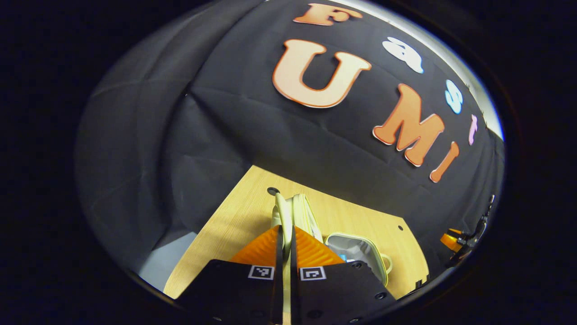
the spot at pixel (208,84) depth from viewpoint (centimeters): 45.7
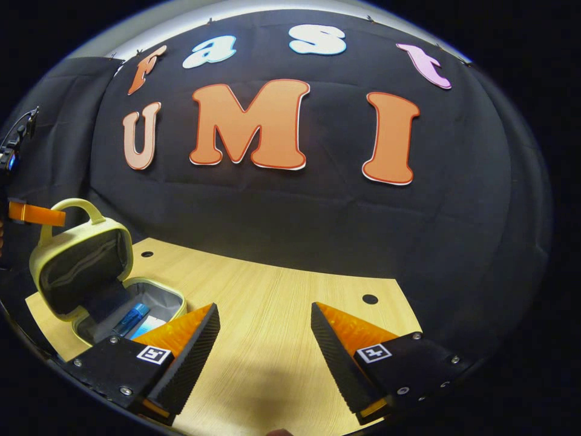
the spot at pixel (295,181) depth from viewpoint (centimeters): 52.9
